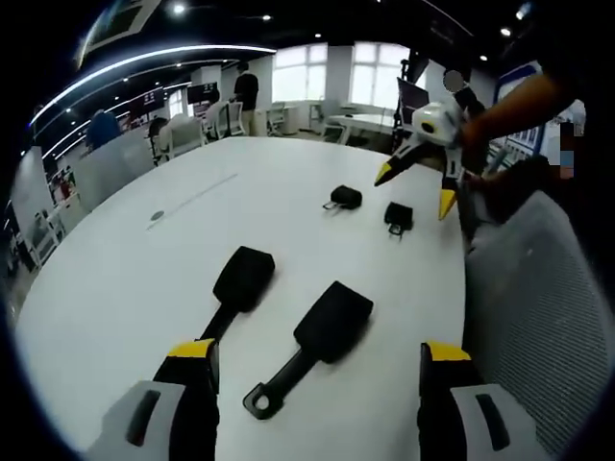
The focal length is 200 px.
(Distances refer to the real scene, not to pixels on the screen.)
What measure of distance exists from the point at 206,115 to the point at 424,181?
9.514ft

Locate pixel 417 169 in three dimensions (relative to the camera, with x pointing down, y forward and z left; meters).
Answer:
(-0.252, 0.583, -0.334)

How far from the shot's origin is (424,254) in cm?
27.9

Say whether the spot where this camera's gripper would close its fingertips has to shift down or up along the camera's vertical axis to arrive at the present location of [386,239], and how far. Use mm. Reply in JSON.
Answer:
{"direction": "up", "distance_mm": 67}

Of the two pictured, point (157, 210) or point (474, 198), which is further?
point (474, 198)

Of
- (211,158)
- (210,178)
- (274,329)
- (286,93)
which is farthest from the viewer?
(286,93)

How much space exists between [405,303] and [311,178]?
1.201 ft

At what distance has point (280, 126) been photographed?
4.191 metres

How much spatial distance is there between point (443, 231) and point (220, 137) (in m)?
2.775

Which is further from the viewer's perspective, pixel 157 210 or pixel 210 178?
pixel 210 178

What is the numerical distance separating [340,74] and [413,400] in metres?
4.897

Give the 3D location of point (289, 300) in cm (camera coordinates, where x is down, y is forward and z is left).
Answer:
(6.2, 22.3, 3.0)

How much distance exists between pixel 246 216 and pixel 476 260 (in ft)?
1.333

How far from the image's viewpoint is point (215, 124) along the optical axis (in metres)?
2.079

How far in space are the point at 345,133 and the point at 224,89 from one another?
458.5 cm

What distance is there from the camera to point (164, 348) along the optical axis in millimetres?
159

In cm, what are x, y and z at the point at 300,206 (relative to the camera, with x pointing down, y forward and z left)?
(-7.4, 37.6, 3.1)

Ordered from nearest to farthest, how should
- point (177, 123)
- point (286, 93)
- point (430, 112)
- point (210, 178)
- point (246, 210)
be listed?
point (430, 112) → point (246, 210) → point (210, 178) → point (177, 123) → point (286, 93)

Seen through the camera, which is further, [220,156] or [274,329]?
[220,156]

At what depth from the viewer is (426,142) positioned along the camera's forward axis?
283mm

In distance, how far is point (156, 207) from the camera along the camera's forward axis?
39.3 centimetres

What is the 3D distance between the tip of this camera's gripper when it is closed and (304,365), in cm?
6.9

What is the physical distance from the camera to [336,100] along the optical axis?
7.272 feet

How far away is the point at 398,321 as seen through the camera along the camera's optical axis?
201mm

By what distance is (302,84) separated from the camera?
3.674 m

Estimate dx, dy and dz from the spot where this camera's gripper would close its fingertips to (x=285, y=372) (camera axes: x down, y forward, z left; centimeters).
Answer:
(5.5, 3.9, 3.1)

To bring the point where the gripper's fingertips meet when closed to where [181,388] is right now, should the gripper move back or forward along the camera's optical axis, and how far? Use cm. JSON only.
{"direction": "back", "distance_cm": 6.4}
